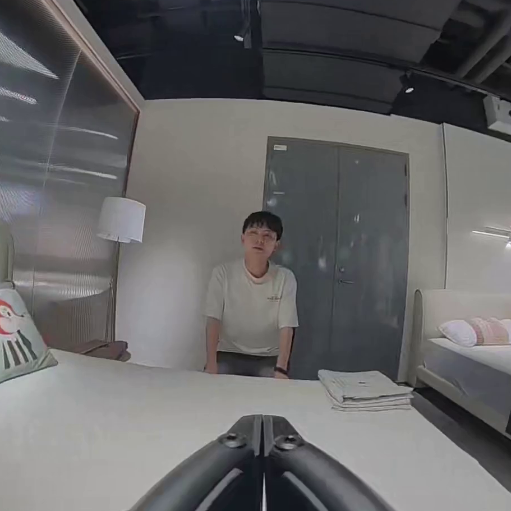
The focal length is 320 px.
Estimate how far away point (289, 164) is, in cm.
288.7
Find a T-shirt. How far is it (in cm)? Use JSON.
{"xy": [251, 307], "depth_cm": 150.1}
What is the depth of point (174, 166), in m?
2.856
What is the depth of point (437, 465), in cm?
61.7
